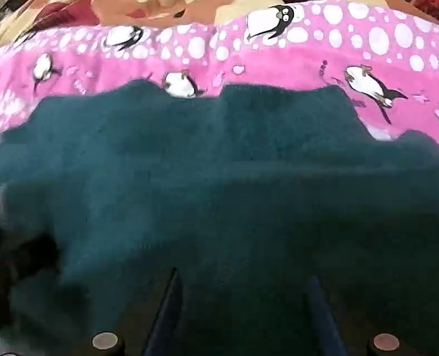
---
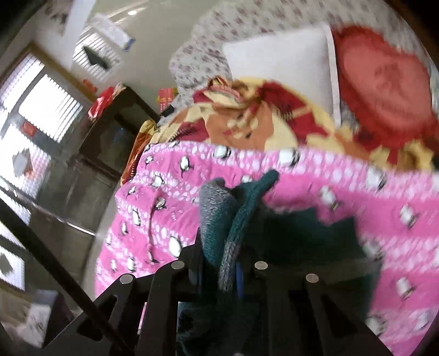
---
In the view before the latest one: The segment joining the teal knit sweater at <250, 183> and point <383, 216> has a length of 6.0 cm.
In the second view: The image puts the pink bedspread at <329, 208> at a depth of 24.3 cm.
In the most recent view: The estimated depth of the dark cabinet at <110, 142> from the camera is 212.0 cm.
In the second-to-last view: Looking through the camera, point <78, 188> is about 18.5 cm away.
